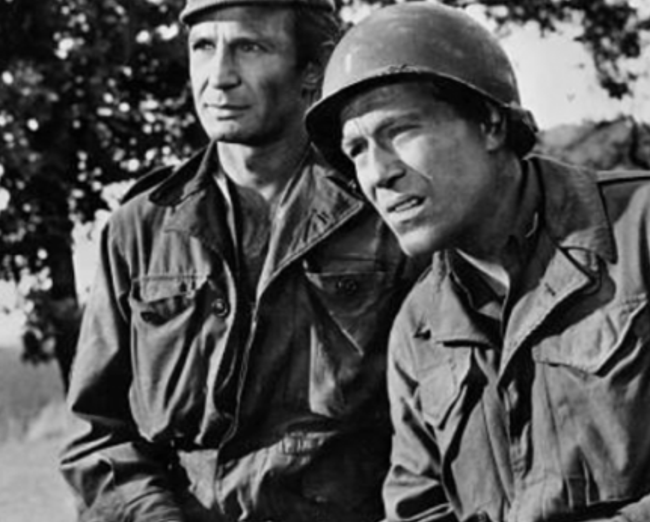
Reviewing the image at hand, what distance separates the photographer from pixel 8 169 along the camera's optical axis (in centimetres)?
824

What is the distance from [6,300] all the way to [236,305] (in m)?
4.67

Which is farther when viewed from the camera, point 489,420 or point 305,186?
point 305,186

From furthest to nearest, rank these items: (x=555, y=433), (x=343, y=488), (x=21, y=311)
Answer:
(x=21, y=311) → (x=343, y=488) → (x=555, y=433)

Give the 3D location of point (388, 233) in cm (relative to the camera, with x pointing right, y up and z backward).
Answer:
(13, 6, -387)

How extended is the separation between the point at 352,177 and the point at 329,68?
41 centimetres

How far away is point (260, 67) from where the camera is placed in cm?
385

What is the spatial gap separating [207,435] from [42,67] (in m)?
4.82

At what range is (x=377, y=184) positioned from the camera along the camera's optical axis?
3075mm

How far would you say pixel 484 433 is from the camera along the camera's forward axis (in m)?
3.08

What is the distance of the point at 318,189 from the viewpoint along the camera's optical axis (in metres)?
3.88

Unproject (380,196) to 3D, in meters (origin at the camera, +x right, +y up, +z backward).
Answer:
(0.09, 0.10, -3.08)

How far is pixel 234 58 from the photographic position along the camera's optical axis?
3840 millimetres

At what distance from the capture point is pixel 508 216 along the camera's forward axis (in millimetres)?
3113

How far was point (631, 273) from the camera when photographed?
9.75 feet

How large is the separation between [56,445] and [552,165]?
656 centimetres

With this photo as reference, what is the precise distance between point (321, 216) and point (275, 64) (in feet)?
1.06

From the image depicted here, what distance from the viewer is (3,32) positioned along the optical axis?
852 centimetres

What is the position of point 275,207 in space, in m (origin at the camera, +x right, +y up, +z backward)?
(-0.10, 0.11, -3.92)

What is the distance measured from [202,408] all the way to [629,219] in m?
1.16

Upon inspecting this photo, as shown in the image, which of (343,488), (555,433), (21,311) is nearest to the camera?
(555,433)

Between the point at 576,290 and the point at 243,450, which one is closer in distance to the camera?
the point at 576,290
